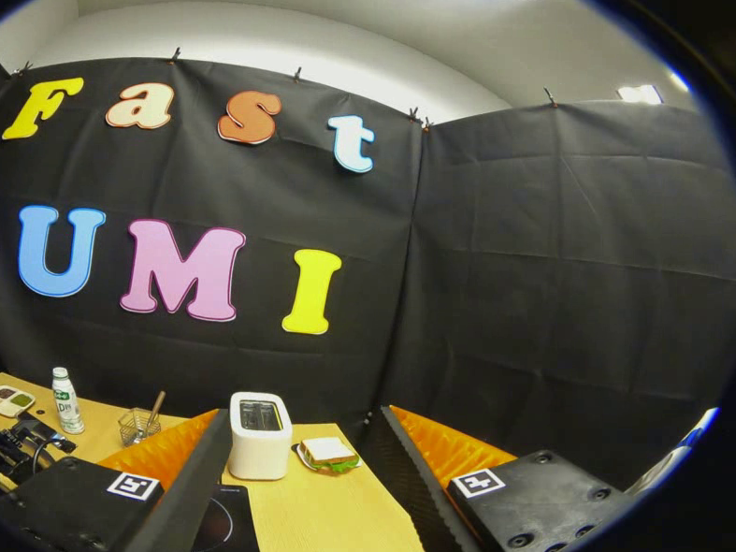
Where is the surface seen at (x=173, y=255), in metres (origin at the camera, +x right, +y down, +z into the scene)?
(-0.593, -0.073, 0.785)

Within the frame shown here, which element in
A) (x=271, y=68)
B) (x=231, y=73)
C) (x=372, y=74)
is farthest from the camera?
(x=372, y=74)

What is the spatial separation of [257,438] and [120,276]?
700 millimetres

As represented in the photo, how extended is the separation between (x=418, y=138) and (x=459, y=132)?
222 millimetres

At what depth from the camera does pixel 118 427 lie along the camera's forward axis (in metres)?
0.474

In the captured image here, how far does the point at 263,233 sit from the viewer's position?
93.8 cm

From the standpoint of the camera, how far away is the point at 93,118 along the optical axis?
572mm

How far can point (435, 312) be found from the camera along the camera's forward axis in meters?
1.104

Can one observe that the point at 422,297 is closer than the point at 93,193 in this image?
No

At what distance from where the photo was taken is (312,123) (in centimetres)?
106.6

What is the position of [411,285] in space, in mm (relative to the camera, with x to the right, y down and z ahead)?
(172, 43, 1184)

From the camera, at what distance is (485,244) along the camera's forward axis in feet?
3.390

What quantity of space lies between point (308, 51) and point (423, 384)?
196.7 centimetres

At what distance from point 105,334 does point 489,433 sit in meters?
1.300

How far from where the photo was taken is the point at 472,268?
1.046 metres

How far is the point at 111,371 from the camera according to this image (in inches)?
25.70

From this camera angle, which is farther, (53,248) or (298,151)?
(298,151)

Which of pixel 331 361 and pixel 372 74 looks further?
pixel 372 74

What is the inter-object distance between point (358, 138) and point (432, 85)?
4.147 feet

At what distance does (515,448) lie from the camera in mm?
738

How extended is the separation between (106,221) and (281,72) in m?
1.144

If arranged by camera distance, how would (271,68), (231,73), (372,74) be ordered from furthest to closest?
(372,74)
(271,68)
(231,73)

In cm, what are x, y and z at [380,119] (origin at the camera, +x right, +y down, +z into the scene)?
(9.4, -83.1, 124.8)
